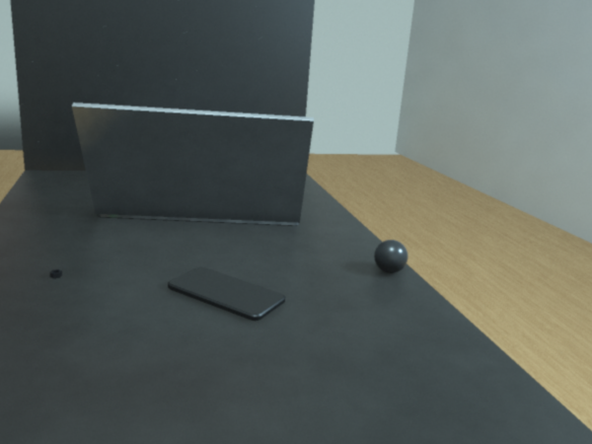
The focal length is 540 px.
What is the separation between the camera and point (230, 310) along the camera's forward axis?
64.3 centimetres

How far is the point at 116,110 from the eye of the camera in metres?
0.771

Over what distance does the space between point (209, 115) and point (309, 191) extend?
413 millimetres

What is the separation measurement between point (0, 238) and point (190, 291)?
34.1cm

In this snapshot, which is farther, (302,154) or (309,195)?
(309,195)

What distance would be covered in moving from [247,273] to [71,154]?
686mm

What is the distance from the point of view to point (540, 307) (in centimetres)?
265.3

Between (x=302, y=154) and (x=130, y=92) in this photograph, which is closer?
(x=302, y=154)

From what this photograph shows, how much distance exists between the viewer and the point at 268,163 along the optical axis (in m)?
0.848

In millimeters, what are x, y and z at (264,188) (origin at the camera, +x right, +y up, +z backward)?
(-51, 54, -886)

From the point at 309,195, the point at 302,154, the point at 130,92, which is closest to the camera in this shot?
the point at 302,154

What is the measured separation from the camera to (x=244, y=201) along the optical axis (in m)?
0.904

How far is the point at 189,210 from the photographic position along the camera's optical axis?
914mm

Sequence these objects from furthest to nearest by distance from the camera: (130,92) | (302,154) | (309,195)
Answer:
(130,92), (309,195), (302,154)

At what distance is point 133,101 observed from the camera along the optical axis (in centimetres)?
122.2

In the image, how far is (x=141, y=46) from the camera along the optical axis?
3.898ft

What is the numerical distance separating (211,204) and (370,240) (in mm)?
272

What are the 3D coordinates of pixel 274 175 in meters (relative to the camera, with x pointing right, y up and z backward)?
(-0.034, 0.075, -0.866)

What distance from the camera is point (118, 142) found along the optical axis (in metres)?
0.811

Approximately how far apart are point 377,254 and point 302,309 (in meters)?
0.163

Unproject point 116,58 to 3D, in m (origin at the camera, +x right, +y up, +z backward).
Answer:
(-0.393, 0.358, -1.183)
